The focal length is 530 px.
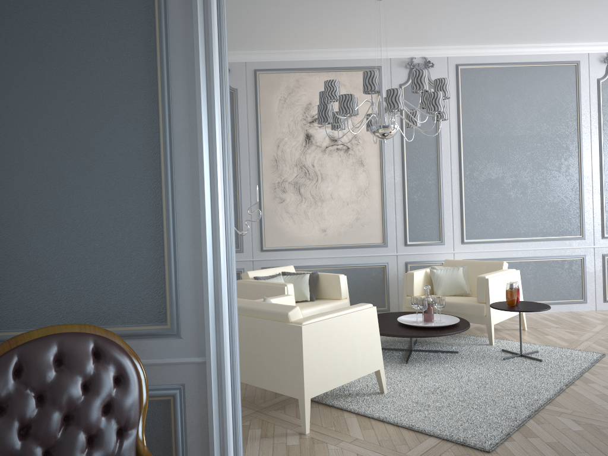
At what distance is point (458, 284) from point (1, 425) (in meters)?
4.07

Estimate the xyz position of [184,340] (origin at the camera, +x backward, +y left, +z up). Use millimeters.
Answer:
(-1689, 382, -390)

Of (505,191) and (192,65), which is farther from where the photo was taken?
(505,191)

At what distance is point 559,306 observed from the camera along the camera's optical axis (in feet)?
17.9

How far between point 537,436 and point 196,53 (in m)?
2.33

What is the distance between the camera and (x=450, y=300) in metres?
4.46

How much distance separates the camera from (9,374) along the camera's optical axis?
135 cm

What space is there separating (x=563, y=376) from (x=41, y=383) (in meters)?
3.15

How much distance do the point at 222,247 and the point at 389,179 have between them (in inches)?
152

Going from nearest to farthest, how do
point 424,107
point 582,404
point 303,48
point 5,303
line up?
point 5,303, point 582,404, point 424,107, point 303,48

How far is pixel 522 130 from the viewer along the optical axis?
5413 millimetres

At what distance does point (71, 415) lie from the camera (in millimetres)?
1423

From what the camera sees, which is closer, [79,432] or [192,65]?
[79,432]

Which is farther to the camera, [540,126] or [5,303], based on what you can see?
[540,126]

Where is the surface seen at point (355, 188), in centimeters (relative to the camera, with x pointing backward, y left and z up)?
(-536, -53, 31)

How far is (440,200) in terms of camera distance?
17.7ft

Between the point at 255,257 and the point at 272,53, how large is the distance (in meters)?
2.06

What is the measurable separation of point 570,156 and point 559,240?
0.87 meters

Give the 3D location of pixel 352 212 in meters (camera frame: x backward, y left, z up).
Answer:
(-5.36, -0.49, 0.07)

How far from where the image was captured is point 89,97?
167 cm

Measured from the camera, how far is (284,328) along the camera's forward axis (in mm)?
2793

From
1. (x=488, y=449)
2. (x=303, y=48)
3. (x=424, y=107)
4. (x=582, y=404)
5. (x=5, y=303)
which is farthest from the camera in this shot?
(x=303, y=48)

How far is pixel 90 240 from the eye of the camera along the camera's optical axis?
5.50ft
